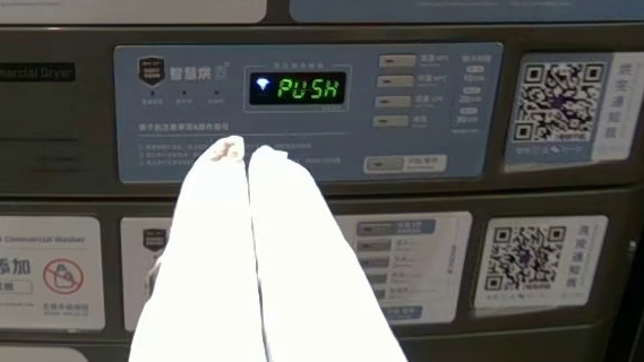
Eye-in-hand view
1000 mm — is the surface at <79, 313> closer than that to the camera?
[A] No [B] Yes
B

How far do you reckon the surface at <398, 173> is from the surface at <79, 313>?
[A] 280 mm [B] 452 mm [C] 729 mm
A

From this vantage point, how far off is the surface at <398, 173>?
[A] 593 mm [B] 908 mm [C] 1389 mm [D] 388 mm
A

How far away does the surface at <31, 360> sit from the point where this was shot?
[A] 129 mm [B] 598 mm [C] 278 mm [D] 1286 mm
B

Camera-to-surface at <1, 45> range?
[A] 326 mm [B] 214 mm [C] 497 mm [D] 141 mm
C

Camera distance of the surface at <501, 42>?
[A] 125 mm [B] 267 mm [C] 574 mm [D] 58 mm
C

